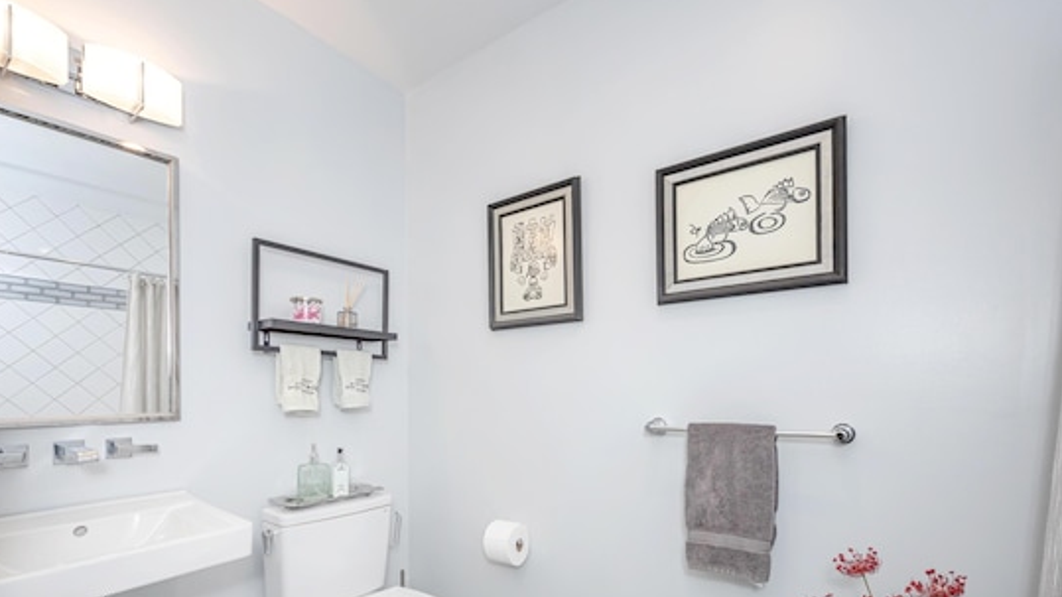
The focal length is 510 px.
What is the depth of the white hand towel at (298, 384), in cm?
183.5
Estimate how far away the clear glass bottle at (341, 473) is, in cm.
189.9
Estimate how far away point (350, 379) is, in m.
1.99
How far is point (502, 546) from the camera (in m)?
1.83
